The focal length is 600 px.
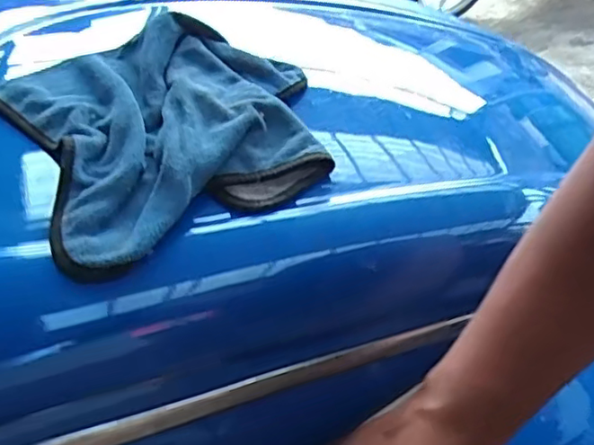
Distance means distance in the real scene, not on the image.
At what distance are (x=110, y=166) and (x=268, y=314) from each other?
0.532 feet

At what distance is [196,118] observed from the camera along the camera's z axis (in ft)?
1.592

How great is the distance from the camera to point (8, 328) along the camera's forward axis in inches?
16.75

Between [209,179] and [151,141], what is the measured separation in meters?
0.068

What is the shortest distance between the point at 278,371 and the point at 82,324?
14.3 centimetres

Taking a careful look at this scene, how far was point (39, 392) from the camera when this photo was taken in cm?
39.1

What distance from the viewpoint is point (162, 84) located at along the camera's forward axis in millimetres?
519

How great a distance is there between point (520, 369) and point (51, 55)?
0.772m

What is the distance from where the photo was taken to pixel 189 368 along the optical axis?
413 mm

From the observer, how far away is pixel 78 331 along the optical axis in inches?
16.32

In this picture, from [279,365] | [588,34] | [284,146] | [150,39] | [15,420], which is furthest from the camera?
[588,34]

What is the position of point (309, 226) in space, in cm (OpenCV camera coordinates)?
(1.0, 0.3, 48.6)

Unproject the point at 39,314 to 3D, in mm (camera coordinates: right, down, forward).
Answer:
(-188, 67, 431)

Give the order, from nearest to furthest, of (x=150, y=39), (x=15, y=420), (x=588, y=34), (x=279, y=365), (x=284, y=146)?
(x=15, y=420) → (x=279, y=365) → (x=284, y=146) → (x=150, y=39) → (x=588, y=34)

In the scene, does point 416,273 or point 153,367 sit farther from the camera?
point 416,273

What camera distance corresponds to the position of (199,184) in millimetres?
450

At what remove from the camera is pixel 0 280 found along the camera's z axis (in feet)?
1.503

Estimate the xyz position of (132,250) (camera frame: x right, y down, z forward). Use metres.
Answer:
(-0.109, 0.018, 0.395)

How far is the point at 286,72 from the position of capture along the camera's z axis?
0.581m

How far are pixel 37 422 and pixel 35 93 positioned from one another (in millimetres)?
276

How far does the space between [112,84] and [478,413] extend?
386 mm

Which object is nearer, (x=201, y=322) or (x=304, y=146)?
(x=201, y=322)
